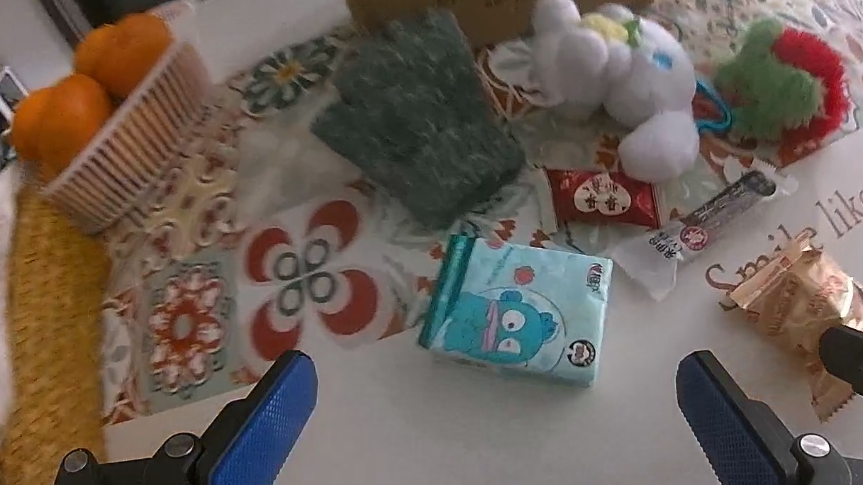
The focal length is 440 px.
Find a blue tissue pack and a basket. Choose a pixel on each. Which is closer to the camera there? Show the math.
Blue tissue pack: pixel (520, 313), depth ~ 16.6 cm
Basket: pixel (133, 146), depth ~ 23.9 cm
Compare the depths: 16.6 < 23.9
Closer: blue tissue pack
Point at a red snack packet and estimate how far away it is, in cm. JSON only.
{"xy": [605, 196], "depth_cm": 20.0}
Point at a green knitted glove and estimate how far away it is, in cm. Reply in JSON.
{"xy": [417, 118], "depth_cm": 21.5}
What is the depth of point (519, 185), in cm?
23.1
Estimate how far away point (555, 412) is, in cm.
17.1
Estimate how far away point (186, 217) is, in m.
0.252
